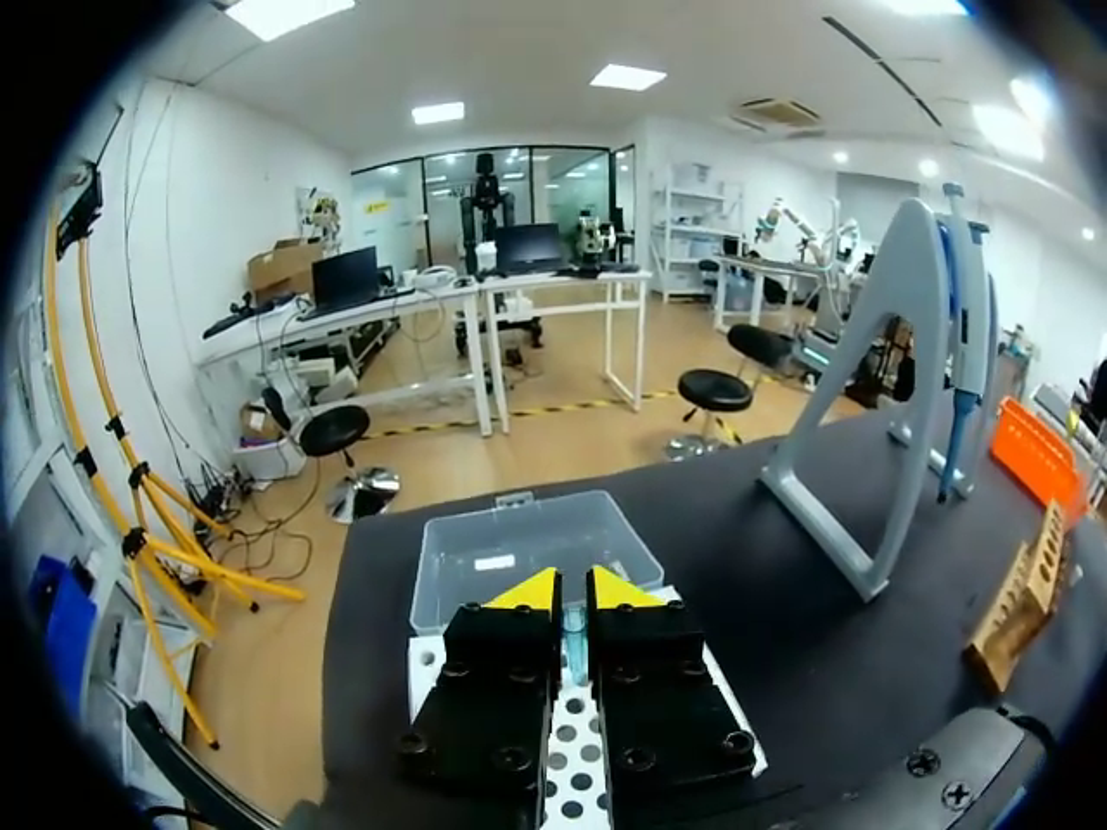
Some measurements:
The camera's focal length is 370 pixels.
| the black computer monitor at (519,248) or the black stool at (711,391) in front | black stool |
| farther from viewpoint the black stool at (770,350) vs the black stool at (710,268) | black stool at (710,268) |
